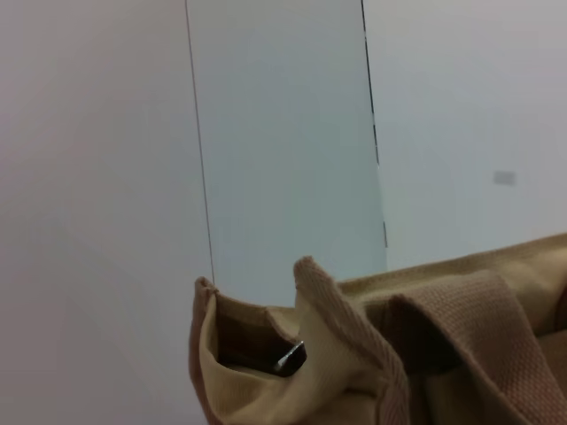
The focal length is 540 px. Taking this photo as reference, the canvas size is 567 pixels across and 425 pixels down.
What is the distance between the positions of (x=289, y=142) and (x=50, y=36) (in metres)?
0.37

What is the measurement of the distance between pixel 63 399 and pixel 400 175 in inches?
25.67

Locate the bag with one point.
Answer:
(462, 309)

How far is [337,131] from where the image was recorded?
2.970 feet

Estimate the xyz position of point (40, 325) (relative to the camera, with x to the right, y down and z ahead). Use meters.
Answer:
(-0.225, 0.105, 0.517)

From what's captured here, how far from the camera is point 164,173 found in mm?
628

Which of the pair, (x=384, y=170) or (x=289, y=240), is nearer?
(x=289, y=240)

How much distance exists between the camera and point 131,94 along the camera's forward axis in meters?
0.60

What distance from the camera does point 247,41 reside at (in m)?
0.75

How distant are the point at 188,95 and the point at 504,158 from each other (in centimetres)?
50.4

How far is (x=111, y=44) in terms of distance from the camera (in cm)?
58.3

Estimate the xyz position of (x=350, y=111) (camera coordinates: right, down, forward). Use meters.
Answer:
(0.126, -0.181, 0.940)

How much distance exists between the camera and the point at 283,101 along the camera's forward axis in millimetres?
804

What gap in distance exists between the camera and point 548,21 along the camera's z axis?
0.81 meters

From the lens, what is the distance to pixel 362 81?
974 mm

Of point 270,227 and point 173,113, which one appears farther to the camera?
point 270,227

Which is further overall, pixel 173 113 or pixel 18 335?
pixel 173 113

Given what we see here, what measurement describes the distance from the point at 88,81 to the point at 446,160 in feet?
1.94
